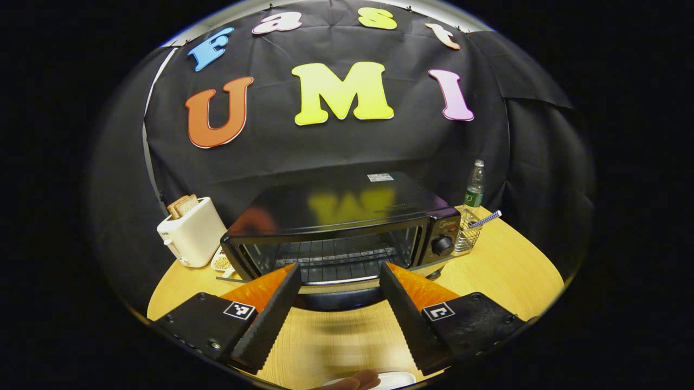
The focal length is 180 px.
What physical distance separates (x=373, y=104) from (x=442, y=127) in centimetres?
31.0

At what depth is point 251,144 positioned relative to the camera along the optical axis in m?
0.532

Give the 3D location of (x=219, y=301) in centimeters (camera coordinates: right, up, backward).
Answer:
(-7.4, -6.9, -6.3)

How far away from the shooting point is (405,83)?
518mm

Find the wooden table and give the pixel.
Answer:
(504, 271)

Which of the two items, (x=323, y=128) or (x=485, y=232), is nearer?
(x=485, y=232)

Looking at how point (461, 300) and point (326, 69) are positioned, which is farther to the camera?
point (326, 69)

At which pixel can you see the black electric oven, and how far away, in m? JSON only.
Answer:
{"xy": [347, 203], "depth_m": 0.265}

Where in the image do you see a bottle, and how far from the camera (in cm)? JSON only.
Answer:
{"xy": [475, 187], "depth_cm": 44.5}

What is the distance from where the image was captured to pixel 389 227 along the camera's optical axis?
201mm

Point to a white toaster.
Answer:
(191,235)

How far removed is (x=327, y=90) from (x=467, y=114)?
62.3cm

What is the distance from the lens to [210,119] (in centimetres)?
45.0

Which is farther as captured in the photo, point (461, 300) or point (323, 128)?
point (323, 128)

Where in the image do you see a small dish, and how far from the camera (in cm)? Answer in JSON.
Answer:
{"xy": [221, 261], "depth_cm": 35.0}

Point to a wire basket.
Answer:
[467, 238]

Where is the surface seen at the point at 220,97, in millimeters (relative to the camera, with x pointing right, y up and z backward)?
(-486, 445, -424)

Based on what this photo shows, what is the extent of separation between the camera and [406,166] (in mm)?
634

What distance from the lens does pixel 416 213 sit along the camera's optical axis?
0.701 feet

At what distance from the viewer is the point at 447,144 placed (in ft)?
2.021

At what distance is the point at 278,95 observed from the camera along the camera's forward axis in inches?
18.98

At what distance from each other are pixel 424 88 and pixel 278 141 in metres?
0.629

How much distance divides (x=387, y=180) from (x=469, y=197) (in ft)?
1.082
